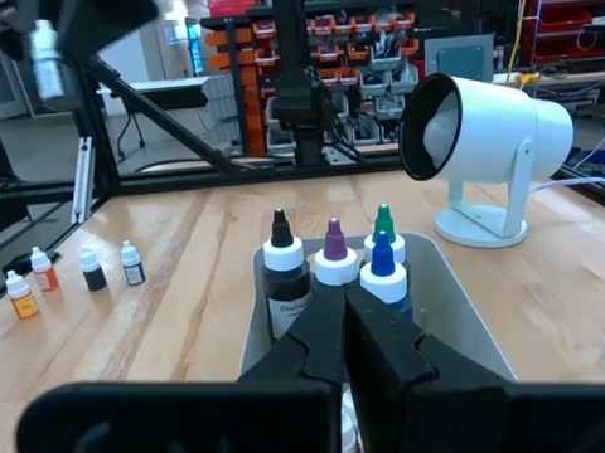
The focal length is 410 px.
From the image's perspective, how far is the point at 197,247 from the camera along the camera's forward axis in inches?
20.15

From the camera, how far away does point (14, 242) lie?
264.7 cm

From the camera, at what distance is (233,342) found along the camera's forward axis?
1.125 ft

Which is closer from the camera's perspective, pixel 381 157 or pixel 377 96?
pixel 381 157

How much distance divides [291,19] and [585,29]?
406.3 cm

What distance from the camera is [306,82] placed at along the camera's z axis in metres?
0.643

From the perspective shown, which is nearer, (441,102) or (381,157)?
(441,102)

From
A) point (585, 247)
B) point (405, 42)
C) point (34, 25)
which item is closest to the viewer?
point (34, 25)

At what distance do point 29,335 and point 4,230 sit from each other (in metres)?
2.952

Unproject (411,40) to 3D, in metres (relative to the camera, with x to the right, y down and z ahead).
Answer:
(0.548, -0.935, 2.051)

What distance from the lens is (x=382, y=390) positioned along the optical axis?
0.070m

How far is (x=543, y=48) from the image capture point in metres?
3.644

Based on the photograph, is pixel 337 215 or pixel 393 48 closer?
pixel 337 215

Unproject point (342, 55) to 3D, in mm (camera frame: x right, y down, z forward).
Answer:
(201, -868, 2076)

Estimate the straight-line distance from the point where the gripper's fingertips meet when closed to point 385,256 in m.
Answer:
0.128

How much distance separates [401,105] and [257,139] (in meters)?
0.881

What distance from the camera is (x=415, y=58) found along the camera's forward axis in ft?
6.866

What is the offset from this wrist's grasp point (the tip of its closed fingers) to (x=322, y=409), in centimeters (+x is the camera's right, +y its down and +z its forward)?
(-0.9, -0.3, -7.4)

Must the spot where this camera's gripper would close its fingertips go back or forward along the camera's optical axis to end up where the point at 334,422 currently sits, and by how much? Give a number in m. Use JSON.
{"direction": "back", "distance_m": 0.073}

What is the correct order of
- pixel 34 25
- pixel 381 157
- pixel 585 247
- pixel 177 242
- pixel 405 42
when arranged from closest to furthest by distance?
pixel 34 25 → pixel 585 247 → pixel 177 242 → pixel 381 157 → pixel 405 42

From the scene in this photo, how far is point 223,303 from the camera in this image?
1.300 ft

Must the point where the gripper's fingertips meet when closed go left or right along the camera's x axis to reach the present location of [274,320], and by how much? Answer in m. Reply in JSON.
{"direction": "left", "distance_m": 0.031}

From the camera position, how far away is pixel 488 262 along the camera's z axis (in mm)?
425

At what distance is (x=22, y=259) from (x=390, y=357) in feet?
1.854

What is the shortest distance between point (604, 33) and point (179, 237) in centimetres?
434.6

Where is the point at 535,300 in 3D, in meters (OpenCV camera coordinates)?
(0.207, 0.066, 0.362)

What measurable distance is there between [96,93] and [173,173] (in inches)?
6.97
